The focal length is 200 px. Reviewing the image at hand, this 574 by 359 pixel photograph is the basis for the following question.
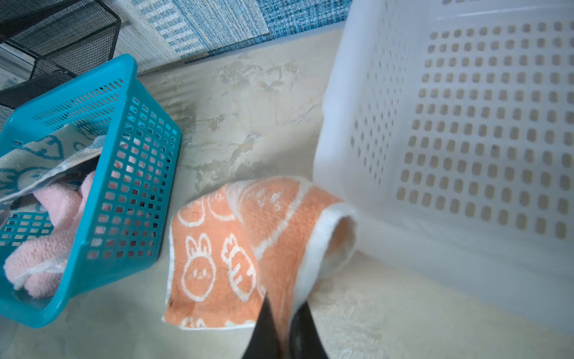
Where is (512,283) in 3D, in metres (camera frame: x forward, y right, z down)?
(0.069, 0.078, 0.034)

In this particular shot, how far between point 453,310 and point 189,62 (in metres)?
0.511

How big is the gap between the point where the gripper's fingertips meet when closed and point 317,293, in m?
0.110

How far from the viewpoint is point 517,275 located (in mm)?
69

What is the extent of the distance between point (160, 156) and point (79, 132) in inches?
7.20

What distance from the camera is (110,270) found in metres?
0.204

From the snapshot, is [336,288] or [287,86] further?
[287,86]

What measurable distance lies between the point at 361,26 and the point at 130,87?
233 millimetres

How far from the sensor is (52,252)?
0.576ft

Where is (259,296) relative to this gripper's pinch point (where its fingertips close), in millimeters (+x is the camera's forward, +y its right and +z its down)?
(86, -20, 49)

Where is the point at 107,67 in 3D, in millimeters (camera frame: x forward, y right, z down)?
(247, -217, -126)

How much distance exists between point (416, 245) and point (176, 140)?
320 mm

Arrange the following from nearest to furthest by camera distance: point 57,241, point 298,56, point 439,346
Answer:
point 439,346 → point 57,241 → point 298,56

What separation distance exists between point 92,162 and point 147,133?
115 millimetres

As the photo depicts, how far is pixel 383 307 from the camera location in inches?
6.51

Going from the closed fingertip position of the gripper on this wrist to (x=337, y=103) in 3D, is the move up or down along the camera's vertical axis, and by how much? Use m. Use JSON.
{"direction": "up", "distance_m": 0.089}

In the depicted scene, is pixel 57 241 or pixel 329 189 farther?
pixel 57 241

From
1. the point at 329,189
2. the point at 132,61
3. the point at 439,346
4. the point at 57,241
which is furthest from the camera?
the point at 132,61

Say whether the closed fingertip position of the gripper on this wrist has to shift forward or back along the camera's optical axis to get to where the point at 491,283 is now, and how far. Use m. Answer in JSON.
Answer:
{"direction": "back", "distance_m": 0.023}

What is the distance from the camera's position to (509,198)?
14.8 cm

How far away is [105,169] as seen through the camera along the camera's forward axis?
187 millimetres

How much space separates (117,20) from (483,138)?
1.657 ft

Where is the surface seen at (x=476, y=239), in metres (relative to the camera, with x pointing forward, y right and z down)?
(0.153, 0.147, 0.045)

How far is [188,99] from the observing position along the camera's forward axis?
0.344 metres

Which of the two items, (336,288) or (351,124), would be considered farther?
(336,288)

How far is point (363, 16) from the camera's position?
0.402 feet
